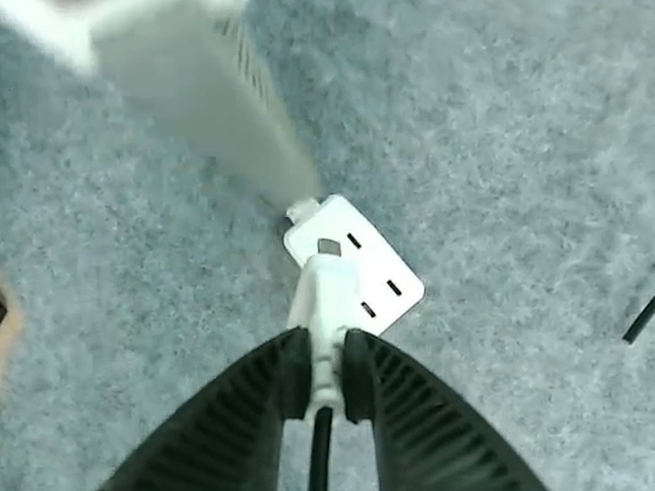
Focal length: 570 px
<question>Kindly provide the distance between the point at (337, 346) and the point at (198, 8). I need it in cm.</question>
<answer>7.5 cm.</answer>
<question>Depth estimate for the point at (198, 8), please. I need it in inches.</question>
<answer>3.7 in.</answer>
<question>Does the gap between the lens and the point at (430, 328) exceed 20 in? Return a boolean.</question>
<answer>False</answer>
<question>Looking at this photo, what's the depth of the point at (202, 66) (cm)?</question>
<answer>10.0 cm.</answer>
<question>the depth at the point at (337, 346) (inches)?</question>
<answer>5.1 in.</answer>
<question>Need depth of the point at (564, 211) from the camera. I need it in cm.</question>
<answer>22.0 cm.</answer>
